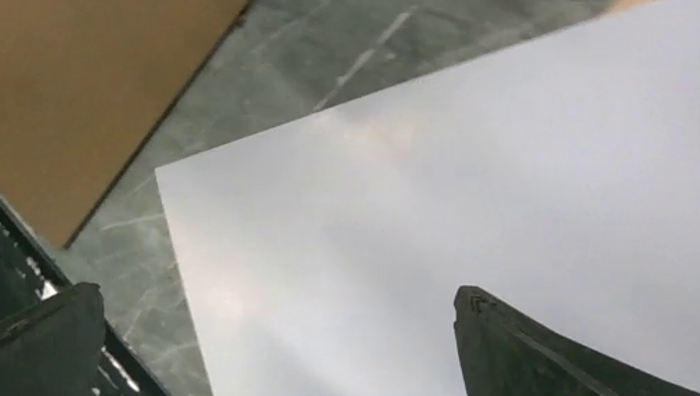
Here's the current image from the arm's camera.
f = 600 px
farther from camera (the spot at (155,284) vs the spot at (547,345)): the spot at (155,284)
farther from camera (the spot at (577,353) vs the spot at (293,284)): the spot at (293,284)
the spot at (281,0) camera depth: 29 cm
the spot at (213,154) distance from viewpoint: 28 cm
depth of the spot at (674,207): 26 cm
